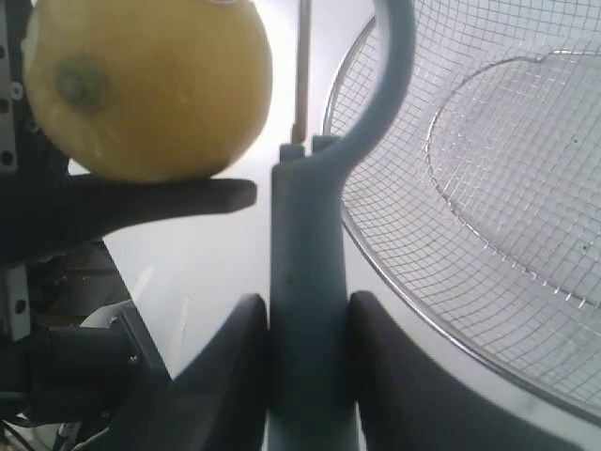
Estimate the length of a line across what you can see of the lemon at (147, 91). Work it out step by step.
Actual span: about 5.4 cm
Edge pixels: (26, 91), (271, 91)
Apparent span = 271 - 26 = 245 px
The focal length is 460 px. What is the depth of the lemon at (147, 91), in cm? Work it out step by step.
Distance from the camera = focal length * actual span / apparent span = 460 * 5.4 / 245 = 10.1 cm
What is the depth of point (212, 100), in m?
0.103
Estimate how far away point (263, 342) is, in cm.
10.6
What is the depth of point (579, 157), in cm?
26.1
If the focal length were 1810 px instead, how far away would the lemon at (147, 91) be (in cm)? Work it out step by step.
Distance from the camera = focal length * actual span / apparent span = 1810 * 5.4 / 245 = 39.9 cm
